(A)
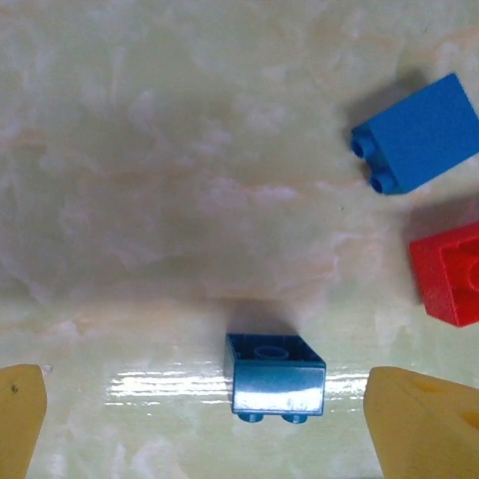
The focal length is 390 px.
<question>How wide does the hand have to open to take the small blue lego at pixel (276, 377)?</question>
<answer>1.3 in</answer>
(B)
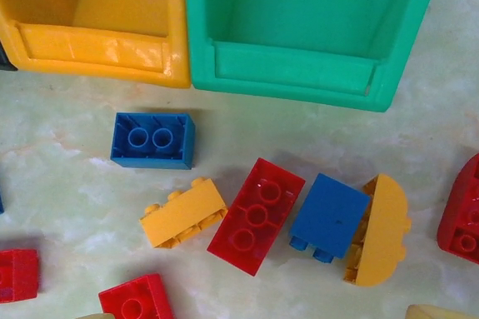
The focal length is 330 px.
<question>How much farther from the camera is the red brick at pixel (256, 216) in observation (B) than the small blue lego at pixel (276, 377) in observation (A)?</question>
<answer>2.5 in</answer>
